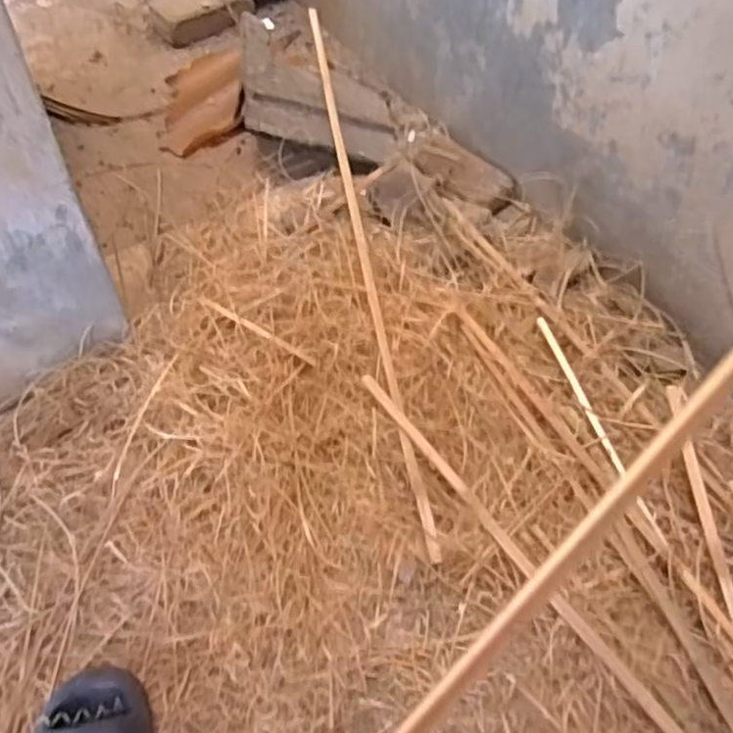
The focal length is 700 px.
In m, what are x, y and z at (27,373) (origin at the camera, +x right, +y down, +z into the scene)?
(-0.448, 0.008, 0.900)

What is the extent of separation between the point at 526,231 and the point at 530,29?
0.305 m

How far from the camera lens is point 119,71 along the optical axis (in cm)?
140.7

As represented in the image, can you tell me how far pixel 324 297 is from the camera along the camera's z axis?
3.305ft

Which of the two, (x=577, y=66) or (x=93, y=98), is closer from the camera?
(x=577, y=66)

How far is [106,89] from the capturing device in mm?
1367

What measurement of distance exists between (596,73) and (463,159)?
0.975 feet

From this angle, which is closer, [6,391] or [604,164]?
[6,391]

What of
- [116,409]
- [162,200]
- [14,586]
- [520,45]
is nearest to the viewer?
[14,586]

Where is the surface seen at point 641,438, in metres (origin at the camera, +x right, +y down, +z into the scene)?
(0.360, 0.093, 0.958)

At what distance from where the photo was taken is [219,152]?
127.9 cm

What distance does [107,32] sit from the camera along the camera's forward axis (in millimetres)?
1474

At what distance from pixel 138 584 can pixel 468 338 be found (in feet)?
1.812

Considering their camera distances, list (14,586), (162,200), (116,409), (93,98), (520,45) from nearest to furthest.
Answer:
(14,586) → (116,409) → (520,45) → (162,200) → (93,98)

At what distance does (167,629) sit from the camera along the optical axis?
814 millimetres

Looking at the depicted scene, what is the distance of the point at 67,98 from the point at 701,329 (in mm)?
1211

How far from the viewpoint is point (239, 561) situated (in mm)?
842

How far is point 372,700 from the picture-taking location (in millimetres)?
799

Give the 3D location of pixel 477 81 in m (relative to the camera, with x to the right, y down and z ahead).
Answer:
(0.182, -0.478, 1.174)

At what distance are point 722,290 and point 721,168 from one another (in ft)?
0.533

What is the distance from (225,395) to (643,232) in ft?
2.113

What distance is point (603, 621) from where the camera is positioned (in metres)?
0.831
